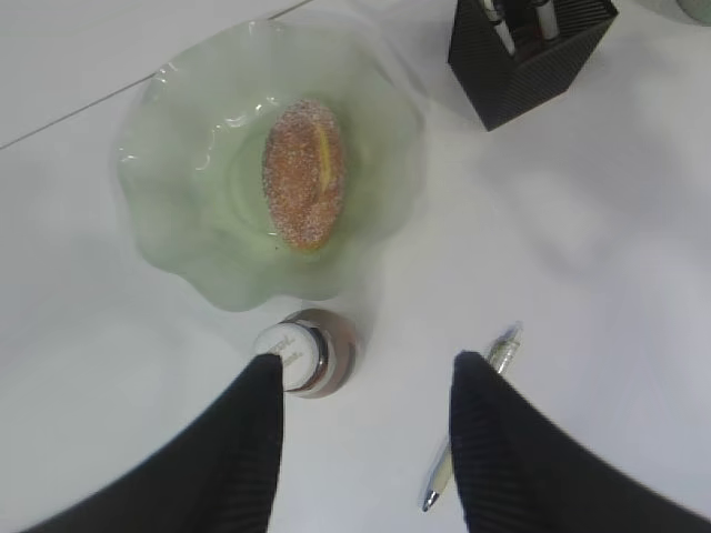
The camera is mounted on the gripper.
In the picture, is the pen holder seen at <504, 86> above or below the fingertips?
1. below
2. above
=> 2. above
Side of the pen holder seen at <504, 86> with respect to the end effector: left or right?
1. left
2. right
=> 2. right
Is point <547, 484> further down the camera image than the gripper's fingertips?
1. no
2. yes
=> 2. yes
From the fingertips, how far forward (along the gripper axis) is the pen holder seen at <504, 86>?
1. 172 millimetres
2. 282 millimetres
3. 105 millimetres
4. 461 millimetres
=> 2. 282 millimetres
